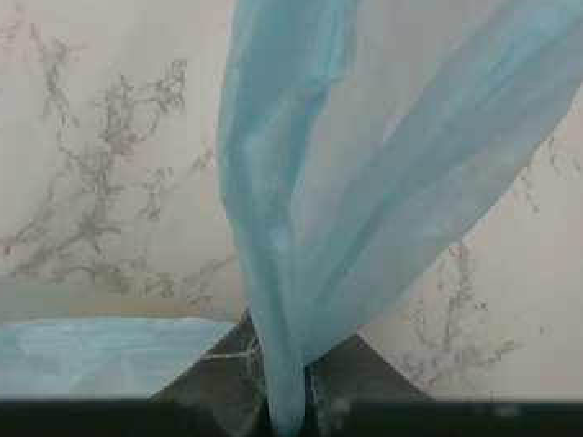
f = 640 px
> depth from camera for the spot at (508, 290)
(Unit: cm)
About 39.3 cm.
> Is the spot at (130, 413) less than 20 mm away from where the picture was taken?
No
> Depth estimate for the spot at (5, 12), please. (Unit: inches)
21.4 in from the camera.
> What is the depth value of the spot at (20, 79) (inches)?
Its depth is about 20.2 in.
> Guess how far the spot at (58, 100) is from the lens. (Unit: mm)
About 498 mm.
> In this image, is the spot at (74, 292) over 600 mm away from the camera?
No
